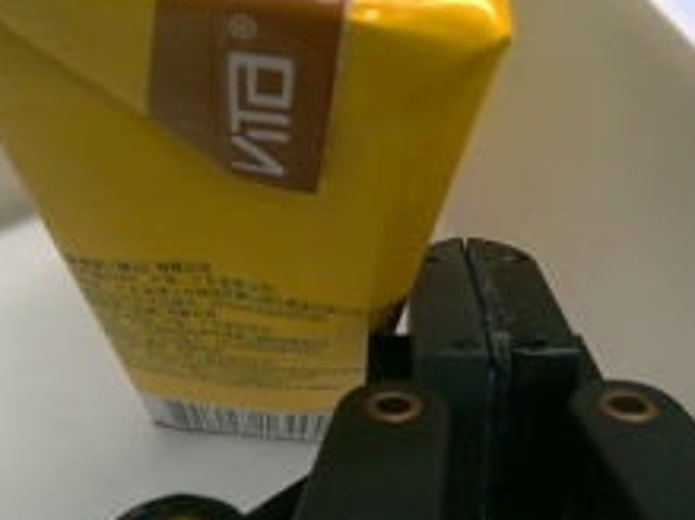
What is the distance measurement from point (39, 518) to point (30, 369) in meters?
0.030

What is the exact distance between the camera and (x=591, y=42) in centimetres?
10.6

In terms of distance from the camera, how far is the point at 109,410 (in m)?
0.140

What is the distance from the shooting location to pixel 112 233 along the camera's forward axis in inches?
3.11

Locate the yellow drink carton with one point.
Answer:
(249, 160)

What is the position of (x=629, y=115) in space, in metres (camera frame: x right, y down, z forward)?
(0.044, -0.022, 0.105)

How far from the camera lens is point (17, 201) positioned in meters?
0.155

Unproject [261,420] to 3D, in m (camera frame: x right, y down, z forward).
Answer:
(-0.016, 0.030, 0.131)

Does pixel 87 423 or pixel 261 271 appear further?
pixel 87 423

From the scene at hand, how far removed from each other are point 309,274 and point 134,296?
0.025 metres

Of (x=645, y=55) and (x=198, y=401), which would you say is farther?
(x=198, y=401)

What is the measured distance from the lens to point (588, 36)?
0.106 metres

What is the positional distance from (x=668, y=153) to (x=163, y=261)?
74 millimetres

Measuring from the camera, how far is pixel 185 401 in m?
0.125

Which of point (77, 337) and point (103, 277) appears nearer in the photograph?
point (103, 277)

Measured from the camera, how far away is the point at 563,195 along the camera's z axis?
0.126 metres

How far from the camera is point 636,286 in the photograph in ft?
0.388
